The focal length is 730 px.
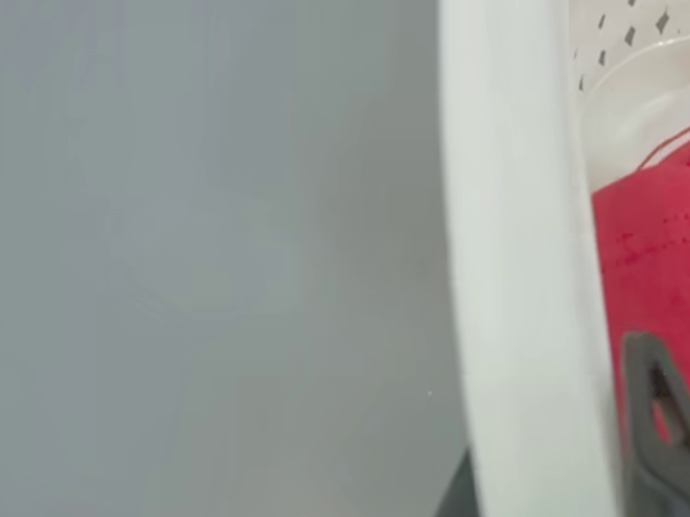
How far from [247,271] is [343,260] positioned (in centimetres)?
2.5

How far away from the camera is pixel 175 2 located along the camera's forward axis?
0.226 metres

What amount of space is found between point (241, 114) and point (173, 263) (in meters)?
0.045

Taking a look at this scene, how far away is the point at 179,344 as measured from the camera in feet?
0.692

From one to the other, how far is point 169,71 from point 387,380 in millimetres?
104

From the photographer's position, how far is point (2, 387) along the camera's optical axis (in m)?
0.216

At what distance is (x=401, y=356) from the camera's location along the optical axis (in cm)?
20.1

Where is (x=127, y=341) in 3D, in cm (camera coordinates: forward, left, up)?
(21.3, 5.5, -2.3)

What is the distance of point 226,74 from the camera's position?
22.0 cm

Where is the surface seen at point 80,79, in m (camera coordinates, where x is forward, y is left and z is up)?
(0.226, 0.069, 0.048)

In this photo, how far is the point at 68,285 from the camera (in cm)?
21.8

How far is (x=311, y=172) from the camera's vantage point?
213 mm

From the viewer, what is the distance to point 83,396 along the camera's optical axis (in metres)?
0.213

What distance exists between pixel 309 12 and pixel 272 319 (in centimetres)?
8.7

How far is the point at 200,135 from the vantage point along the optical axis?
21.9 cm

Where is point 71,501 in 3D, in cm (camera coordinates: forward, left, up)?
(20.9, 6.9, -6.4)

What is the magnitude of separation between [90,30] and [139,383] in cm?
9.8
